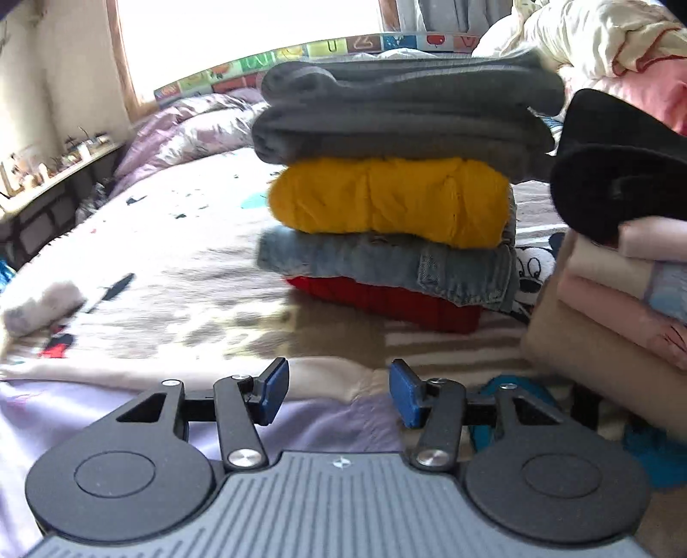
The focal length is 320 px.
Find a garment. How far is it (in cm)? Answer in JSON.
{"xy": [454, 202], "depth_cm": 17.8}
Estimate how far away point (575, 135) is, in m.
0.132
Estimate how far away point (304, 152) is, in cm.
21.8
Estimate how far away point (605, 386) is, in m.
0.139
